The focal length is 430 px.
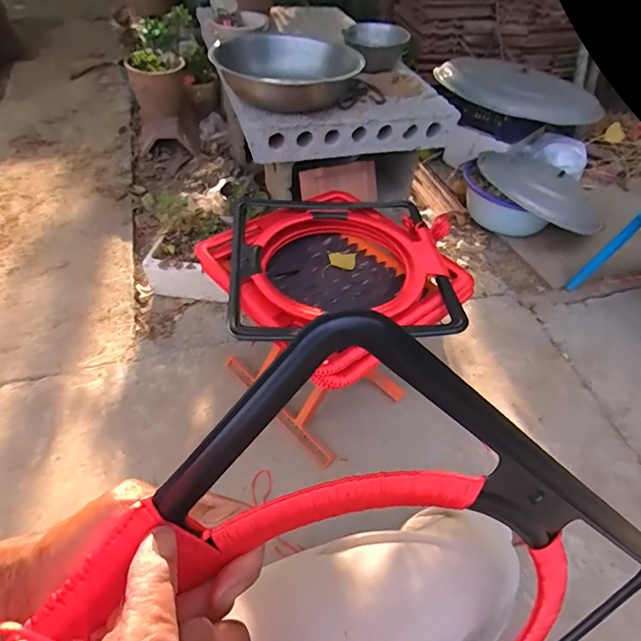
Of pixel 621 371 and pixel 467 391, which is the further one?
pixel 621 371

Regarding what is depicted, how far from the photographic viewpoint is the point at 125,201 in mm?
1331

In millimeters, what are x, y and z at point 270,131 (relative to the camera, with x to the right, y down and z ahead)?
(-102, -386, 871)

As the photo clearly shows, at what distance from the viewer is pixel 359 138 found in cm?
93.7

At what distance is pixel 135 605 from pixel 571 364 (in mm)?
1102

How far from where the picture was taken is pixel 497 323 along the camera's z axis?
109.8cm

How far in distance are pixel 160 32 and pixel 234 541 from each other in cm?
203.5

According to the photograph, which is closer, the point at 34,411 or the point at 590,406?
the point at 34,411

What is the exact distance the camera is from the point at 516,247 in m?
1.390

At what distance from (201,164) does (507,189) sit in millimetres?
1040

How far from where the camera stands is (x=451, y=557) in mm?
343

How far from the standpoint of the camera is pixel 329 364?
545mm

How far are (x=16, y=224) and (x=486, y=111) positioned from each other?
1556 millimetres

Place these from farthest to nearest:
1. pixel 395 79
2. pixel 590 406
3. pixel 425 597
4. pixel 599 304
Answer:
pixel 599 304 > pixel 395 79 > pixel 590 406 > pixel 425 597

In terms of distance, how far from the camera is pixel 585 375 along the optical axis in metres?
1.007

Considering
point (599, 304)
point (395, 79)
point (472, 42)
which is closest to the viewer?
point (395, 79)

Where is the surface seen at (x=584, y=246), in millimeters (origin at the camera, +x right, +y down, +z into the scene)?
(846, -237, 1367)

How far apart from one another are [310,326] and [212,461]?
70 mm

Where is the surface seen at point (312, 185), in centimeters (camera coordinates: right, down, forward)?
(-1.8, -31.6, 100.2)

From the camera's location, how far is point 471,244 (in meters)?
1.380

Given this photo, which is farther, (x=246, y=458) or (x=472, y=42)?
(x=472, y=42)

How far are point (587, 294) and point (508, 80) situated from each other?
791 mm

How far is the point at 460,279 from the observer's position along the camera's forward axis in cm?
68.3
